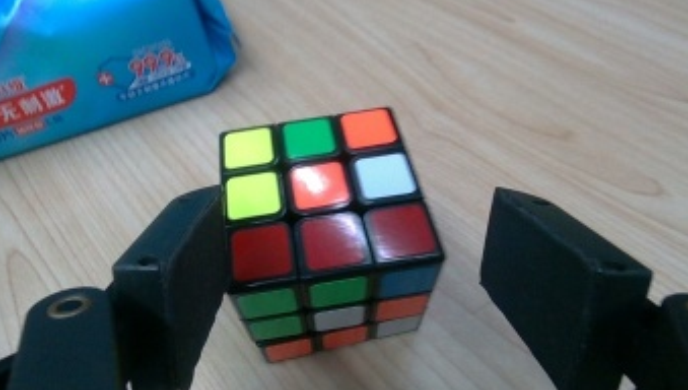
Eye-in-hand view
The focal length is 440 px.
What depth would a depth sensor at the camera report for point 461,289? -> Along the camera's viewing axis, point 461,289 is 0.166 m out.
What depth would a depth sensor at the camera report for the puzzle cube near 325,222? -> Along the camera's viewing axis, the puzzle cube near 325,222 is 0.117 m out.
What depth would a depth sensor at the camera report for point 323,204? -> Along the camera's viewing axis, point 323,204 is 0.120 m out.
